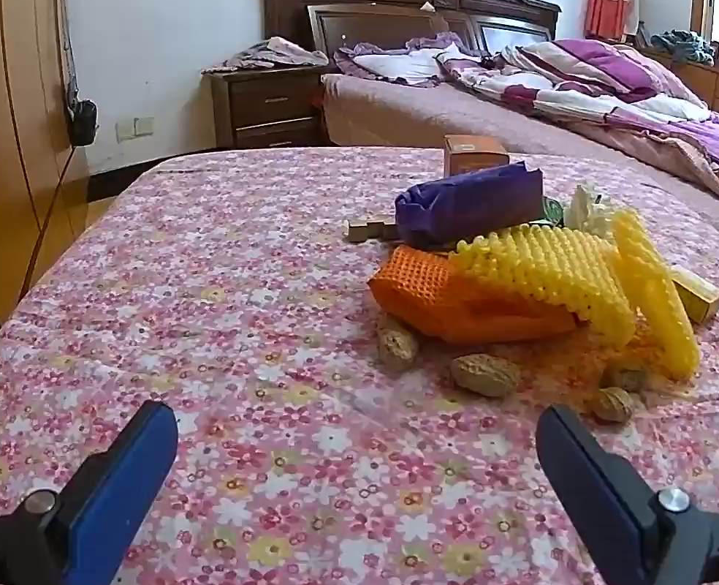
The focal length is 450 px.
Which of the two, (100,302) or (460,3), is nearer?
(100,302)

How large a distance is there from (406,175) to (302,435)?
0.293 m

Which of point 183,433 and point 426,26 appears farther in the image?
point 426,26

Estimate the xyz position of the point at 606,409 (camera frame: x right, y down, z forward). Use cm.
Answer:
(10.1, 4.9, 16.0)

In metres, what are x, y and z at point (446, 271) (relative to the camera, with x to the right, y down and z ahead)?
(0.039, -0.009, 0.197)

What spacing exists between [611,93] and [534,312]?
5.782ft

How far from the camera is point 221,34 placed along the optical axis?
1.757 m

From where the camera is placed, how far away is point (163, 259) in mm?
271

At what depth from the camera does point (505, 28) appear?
2392 millimetres

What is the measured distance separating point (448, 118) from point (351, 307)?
1132 mm

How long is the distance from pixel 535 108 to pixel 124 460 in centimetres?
142.6

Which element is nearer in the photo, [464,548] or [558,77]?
[464,548]

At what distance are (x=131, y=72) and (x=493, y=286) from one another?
205.4 cm

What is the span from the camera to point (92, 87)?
158.0 centimetres

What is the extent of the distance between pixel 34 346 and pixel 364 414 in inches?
7.12

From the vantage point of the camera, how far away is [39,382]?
6.85 inches

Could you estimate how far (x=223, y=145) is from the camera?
1.901 m

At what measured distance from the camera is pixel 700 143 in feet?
2.425

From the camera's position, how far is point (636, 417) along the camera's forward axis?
163 millimetres

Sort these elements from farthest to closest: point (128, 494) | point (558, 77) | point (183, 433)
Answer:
point (558, 77), point (183, 433), point (128, 494)

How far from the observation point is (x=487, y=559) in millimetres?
119

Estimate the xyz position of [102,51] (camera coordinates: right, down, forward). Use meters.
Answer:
(-1.127, -1.044, 1.523)

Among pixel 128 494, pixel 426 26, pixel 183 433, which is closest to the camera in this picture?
pixel 128 494
